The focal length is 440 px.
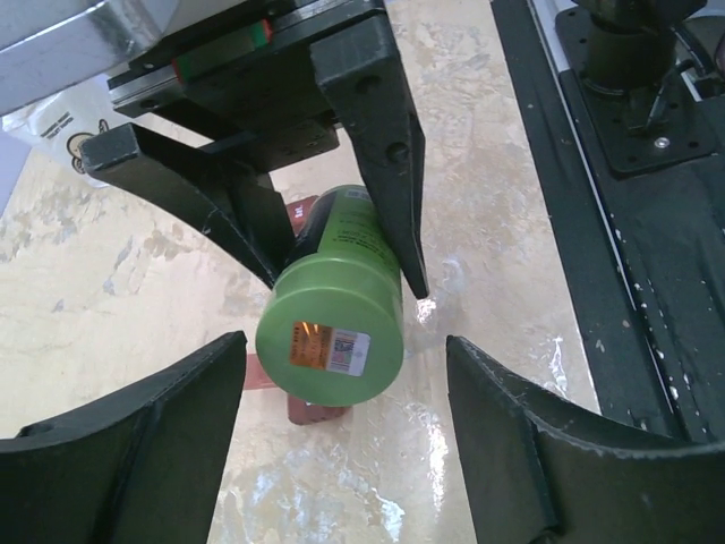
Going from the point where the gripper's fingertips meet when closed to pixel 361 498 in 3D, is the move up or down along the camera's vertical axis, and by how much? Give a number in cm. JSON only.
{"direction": "down", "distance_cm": 12.7}

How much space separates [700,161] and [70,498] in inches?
15.60

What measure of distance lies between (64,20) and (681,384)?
1.064 ft

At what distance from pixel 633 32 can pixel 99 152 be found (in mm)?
348

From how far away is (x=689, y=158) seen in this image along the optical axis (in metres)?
0.317

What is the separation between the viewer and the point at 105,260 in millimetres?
502

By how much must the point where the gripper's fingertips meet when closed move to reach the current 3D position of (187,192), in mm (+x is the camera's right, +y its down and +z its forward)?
(-54, -53, 2)

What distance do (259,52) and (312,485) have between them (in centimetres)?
28.7

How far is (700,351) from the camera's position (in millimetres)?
267

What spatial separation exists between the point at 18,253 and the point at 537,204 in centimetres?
63.1

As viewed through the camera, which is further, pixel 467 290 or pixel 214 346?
pixel 467 290

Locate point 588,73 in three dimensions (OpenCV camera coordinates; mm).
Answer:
(186, -172, 371)

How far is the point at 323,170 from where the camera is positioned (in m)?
0.448

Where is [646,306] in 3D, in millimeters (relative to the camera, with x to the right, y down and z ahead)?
(183, 20, 289)

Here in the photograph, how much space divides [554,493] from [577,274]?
28.3 cm

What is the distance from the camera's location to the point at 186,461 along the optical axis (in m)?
0.099

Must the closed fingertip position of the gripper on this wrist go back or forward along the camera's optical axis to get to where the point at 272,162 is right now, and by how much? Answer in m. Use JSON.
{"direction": "forward", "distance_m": 0.056}

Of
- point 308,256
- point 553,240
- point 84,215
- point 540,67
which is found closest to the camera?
point 308,256

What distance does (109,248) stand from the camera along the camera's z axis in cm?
50.9

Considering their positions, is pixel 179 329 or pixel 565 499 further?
pixel 179 329

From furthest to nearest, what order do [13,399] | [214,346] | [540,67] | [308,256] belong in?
[13,399]
[540,67]
[308,256]
[214,346]

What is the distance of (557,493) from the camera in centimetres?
6.6

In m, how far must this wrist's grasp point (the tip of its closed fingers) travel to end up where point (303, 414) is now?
0.188

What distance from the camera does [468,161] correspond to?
1.290 ft

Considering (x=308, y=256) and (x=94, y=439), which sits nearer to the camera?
(x=94, y=439)

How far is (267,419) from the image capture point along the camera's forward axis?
0.347 m

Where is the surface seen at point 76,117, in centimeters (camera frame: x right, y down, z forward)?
(-33.5, -18.1, 49.9)
